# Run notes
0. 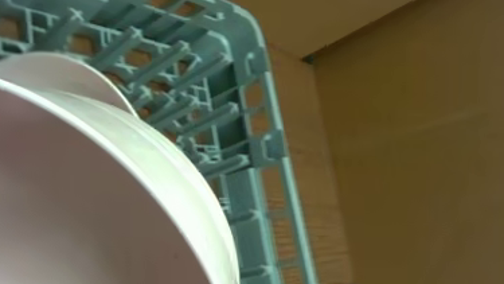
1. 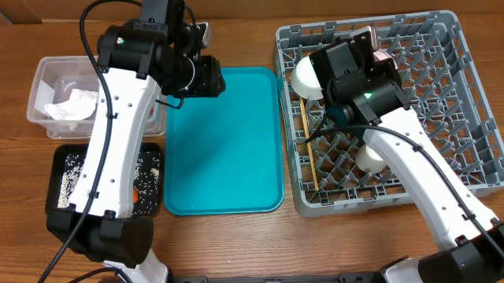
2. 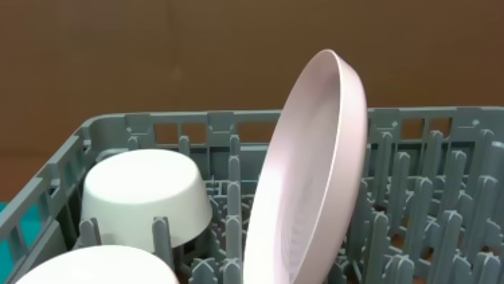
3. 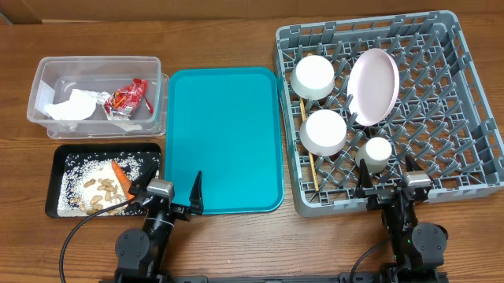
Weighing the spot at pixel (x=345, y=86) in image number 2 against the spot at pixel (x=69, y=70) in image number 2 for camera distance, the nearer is the spot at pixel (x=345, y=86) in image number 2.
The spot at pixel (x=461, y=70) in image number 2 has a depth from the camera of 57.8cm.
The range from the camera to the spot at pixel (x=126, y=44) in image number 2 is 58.6cm.
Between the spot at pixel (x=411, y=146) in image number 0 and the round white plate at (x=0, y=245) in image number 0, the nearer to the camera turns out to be the round white plate at (x=0, y=245) in image number 0.
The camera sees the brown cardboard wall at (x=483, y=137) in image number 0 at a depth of 58.2cm.
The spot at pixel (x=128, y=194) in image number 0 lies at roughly 13.2cm from the camera.
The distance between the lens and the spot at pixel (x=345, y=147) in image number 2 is 21.6cm.
